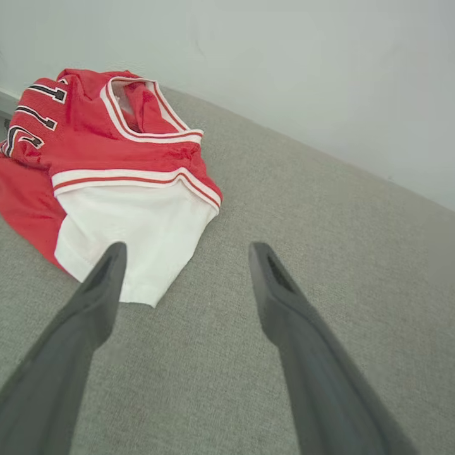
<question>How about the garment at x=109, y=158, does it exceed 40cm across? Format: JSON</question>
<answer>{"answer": false}</answer>
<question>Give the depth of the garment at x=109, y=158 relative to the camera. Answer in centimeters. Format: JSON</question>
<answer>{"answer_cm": 27.2}</answer>
